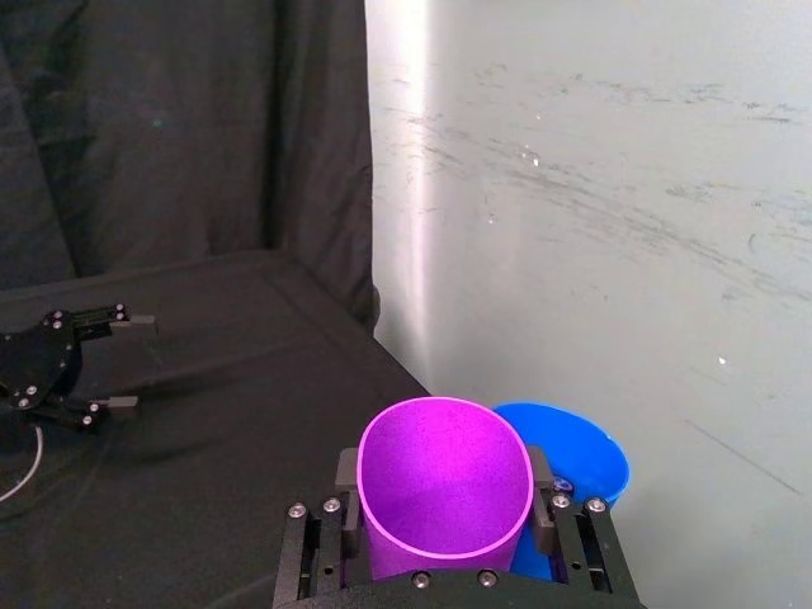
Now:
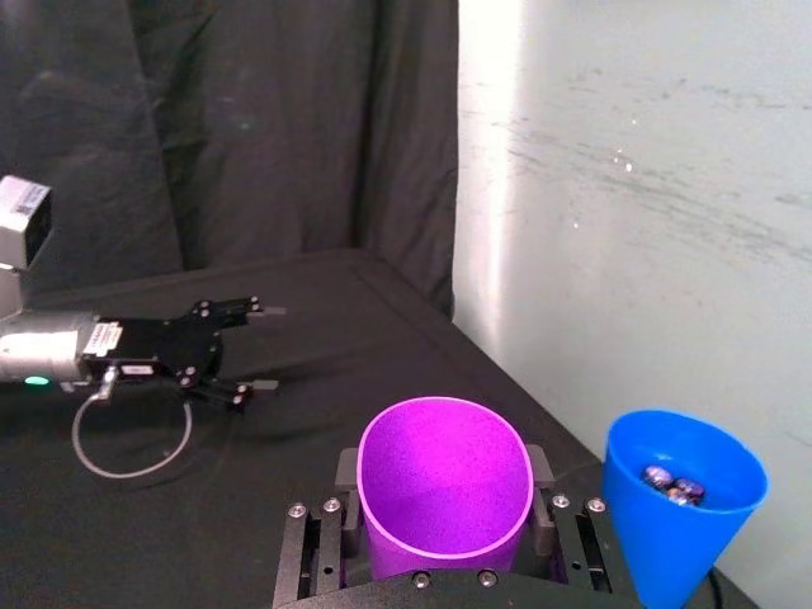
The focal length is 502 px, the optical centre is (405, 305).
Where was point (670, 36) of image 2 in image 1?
[566, 30]
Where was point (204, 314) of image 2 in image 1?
[57, 325]
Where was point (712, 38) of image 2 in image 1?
[603, 33]
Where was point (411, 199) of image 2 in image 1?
[326, 198]
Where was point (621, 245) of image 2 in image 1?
[532, 241]
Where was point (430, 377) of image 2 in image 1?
[331, 383]
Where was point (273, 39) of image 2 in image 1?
[163, 28]
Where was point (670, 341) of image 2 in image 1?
[581, 336]
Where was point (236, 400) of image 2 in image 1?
[86, 420]
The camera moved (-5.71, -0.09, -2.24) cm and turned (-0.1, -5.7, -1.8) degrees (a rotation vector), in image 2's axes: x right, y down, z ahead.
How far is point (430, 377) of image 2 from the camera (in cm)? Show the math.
In image 1: (331, 383)
Lens distortion: small
With the camera's turn undone = (331, 383) rotated by (0.1, 5.7, 1.8) degrees = (379, 380)
Parallax in x = 379 - 430 = -51 px
Pixels from centre = 379 - 405 = -26 px
Depth = (focal length * move right - pixels from centre * move ahead) / parallax = (502 * (-5.71) - (-26) * (-2.24)) / (-51) = (-2866.42 - 58.24) / (-51) = -2924.66 / (-51) = 57.3 cm
